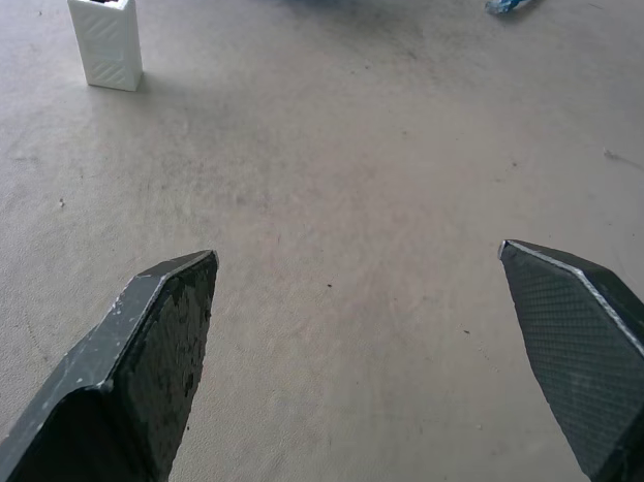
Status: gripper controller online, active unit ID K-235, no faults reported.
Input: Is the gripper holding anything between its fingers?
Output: No, the space between the fingers is empty.
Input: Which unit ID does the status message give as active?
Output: K-235
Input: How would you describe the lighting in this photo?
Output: The lighting is soft and fairly even, with no harsh shadows on the surface.
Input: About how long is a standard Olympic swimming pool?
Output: 50 metres
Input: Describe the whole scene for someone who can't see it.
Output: Two dark, worn gripper fingers reach in from the lower left and lower right over a pale, slightly dirty surface. A white block-like object stands near the upper left, and a bit of something blue shows near the top right. The middle of the surface is mostly bare apart from small specks.
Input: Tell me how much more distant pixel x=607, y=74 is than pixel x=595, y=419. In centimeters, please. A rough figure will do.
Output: 23
